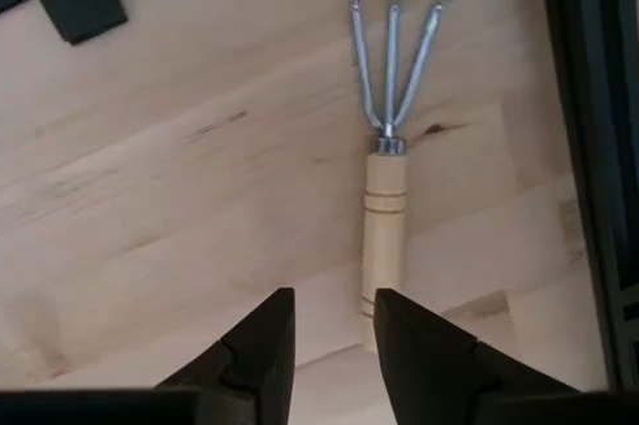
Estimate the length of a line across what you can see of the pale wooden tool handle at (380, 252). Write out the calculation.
Real size ~ 1.7 cm
Edges: (364, 252), (403, 253)
Size in pixels = sqrt((403 - 364)**2 + (253 - 252)**2) = 39 px
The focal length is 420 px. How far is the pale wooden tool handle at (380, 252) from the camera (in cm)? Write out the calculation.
Distance from the camera = focal length * real size / size in pixels = 420 * 1.7 / 39 = 18.3 cm
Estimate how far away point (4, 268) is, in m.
0.201
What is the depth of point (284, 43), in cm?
17.0
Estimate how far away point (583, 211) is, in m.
0.198
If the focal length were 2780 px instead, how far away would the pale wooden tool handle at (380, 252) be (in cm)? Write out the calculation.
Distance from the camera = focal length * real size / size in pixels = 2780 * 1.7 / 39 = 121.2 cm
